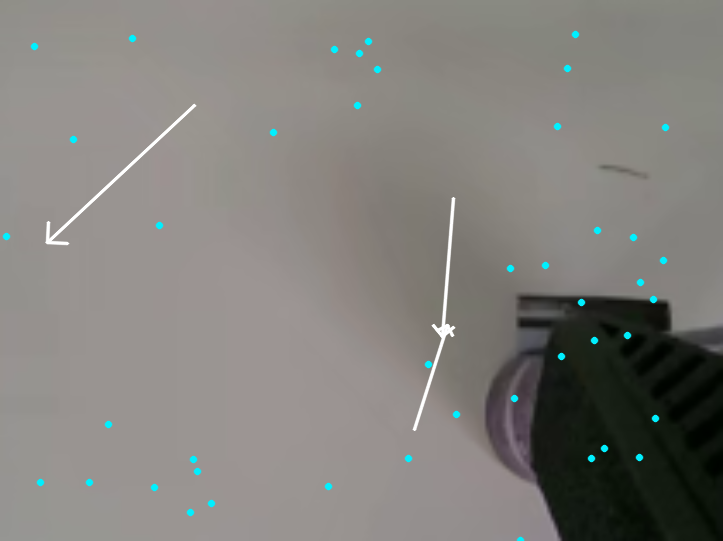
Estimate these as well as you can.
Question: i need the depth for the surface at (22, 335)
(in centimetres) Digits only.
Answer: 32.9

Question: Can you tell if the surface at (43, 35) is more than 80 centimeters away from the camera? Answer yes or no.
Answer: no

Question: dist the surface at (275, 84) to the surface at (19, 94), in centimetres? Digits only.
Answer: 10.1

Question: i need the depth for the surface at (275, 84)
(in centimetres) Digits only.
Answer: 36.8

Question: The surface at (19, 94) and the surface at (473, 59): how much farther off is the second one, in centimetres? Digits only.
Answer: 5.4

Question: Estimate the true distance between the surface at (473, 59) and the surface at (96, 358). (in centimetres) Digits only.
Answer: 20.1

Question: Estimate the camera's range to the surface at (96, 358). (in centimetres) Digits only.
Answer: 33.5

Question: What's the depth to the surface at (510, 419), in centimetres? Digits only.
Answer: 35.9

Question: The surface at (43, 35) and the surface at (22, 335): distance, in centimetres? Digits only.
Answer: 11.8

